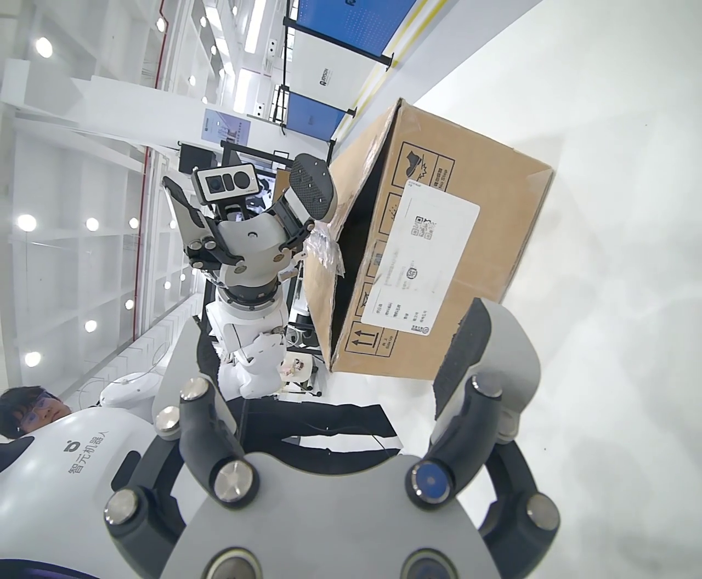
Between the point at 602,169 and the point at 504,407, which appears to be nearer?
the point at 504,407

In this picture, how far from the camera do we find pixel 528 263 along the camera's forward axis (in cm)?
25.6

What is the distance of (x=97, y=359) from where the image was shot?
13.425 ft

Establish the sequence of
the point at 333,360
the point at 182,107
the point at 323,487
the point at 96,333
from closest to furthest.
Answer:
the point at 323,487, the point at 333,360, the point at 182,107, the point at 96,333

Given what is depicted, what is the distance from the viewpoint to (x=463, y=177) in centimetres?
22.4

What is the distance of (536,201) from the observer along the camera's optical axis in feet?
0.81

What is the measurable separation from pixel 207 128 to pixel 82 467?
3811 mm

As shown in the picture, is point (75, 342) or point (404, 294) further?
point (75, 342)

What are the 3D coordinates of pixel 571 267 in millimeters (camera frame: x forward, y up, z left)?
(217, 17, -190)

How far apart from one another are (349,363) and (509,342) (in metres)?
0.20

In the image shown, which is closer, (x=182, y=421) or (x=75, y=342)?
(x=182, y=421)

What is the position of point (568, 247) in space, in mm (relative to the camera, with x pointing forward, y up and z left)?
(222, 35, -191)

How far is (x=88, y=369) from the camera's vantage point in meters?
3.93

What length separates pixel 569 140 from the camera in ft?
0.75

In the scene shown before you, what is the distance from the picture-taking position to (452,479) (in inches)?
2.40

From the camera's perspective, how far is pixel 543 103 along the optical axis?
25.6 centimetres

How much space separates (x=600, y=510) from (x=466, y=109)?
479 millimetres

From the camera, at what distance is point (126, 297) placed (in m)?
4.62

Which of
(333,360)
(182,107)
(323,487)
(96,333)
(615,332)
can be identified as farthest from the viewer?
(96,333)

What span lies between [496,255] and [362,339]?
0.15 meters

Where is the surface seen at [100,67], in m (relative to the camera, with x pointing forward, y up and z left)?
(3.073, 2.901, 3.239)

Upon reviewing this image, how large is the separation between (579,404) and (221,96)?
6.37 m

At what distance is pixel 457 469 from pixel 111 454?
0.49 metres
